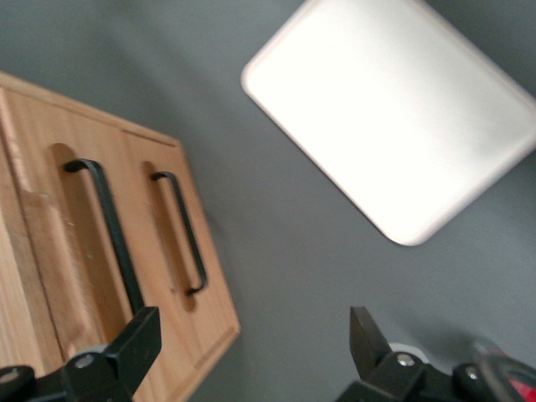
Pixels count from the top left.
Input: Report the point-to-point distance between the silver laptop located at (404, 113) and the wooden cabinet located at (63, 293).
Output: ~48.0 cm
